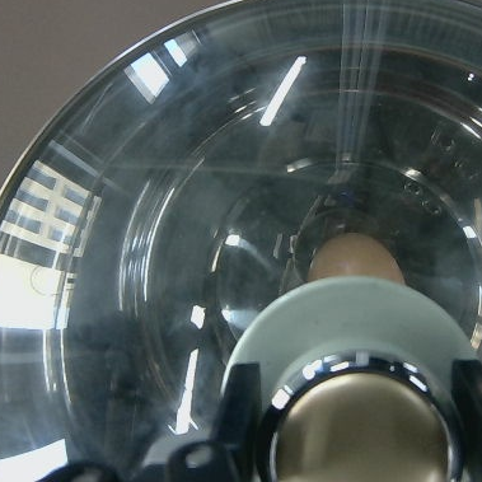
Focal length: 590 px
Measure how far the lid seen at (192, 202) sits above or below the gripper's centerline in the wrist view. In centimetres, please. Roughly is fine. Don't use digits. up by four centimetres
Which way must you shift to be aligned with the lid seen at (192, 202): left or right? left
What's the camera's distance to the lid seen at (192, 202), in centimetres? Roughly is fine. Don't use digits. twenty-six centimetres
In this image, is the egg seen at (352, 257) less than 21 centimetres from the tips of the fingers? yes
